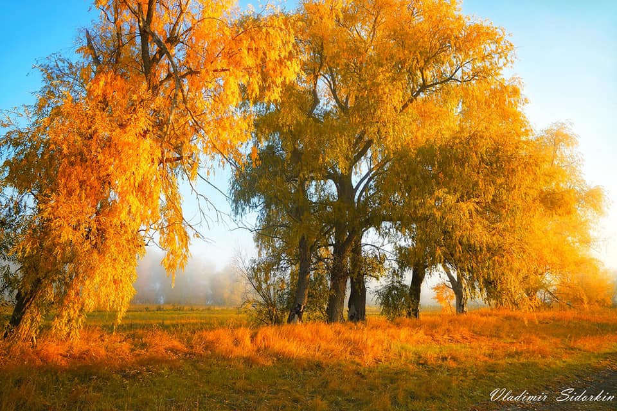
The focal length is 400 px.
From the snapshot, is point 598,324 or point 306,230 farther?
point 598,324

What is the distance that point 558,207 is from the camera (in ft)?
67.2

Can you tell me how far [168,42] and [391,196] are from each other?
839 cm

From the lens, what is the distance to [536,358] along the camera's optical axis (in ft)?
37.7

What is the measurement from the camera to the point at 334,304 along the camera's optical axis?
15.4 meters

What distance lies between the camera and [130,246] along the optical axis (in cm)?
841

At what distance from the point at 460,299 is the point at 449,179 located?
1282 centimetres

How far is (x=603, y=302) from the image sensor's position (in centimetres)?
2931

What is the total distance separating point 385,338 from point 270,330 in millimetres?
3349

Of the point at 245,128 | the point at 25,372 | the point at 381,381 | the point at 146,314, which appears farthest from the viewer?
the point at 146,314

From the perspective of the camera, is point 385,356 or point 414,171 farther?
point 414,171

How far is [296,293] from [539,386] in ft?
26.7

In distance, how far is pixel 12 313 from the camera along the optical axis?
8500mm

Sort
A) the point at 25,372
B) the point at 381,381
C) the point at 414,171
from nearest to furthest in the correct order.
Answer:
the point at 25,372, the point at 381,381, the point at 414,171

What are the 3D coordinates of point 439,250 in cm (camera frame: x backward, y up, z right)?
(-1304, -145, 427)

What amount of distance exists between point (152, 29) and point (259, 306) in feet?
30.5

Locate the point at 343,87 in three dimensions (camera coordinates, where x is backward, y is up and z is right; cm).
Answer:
(-1542, 453, 134)

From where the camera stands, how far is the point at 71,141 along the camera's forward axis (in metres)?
8.12

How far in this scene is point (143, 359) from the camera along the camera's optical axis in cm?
798

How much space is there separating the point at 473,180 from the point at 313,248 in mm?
6083

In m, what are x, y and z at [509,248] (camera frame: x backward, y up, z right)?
(-13.08, -1.39, 6.54)

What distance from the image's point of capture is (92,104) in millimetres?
8492

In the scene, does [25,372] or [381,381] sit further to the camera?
[381,381]
